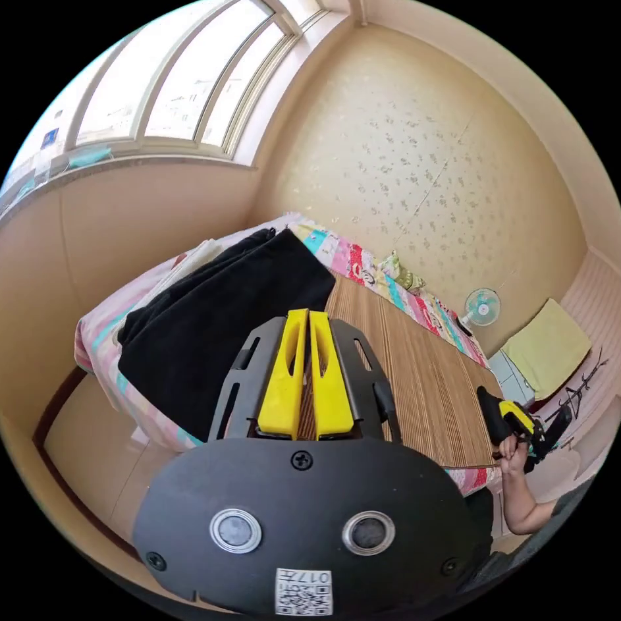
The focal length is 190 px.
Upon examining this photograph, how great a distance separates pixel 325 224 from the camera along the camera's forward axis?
161.4cm

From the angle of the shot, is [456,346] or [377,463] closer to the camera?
[377,463]

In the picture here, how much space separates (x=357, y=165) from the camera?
1258 mm

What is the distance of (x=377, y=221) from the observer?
146.7 cm

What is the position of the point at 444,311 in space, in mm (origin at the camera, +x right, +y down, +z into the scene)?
(1271, -3, 1495)

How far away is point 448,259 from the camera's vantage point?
4.654ft

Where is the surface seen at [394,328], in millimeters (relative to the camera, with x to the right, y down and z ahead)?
(431, 88, 892)

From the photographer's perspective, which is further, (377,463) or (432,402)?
(432,402)

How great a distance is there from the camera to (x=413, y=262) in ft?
5.07

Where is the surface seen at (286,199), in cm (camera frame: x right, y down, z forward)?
(-23.0, -104.7, 158.3)

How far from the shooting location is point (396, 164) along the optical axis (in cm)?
115.3

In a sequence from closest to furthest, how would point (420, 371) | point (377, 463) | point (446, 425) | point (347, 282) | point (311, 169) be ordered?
point (377, 463) < point (446, 425) < point (420, 371) < point (347, 282) < point (311, 169)

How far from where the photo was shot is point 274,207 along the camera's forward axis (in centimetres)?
165.1

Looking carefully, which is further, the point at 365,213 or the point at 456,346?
the point at 365,213

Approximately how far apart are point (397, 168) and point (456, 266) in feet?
3.36

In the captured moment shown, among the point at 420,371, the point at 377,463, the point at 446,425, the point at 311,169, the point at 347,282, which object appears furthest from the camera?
the point at 311,169

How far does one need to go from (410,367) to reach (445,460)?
416 millimetres

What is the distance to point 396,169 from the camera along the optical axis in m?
1.18

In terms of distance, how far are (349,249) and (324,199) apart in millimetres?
535

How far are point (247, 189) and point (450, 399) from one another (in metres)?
2.08

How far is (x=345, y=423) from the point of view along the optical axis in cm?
6.1

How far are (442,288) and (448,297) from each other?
0.13 m

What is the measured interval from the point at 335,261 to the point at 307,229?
1.494 ft
